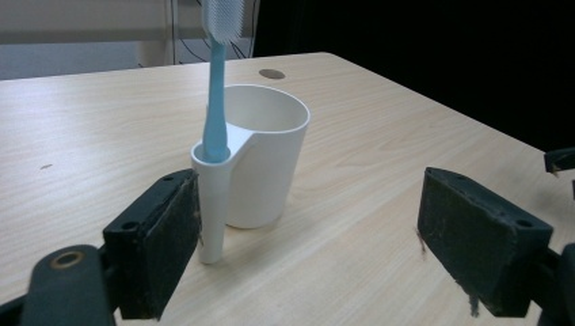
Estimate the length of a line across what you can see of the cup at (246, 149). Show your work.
Physical span ≈ 14.0 cm
Opposite edges: (214, 261), (264, 87)
Span in pixels = sqrt((264 - 214)^2 + (261 - 87)^2) = 181 px
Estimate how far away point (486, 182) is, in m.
0.372
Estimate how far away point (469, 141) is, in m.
0.458
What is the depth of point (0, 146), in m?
0.269
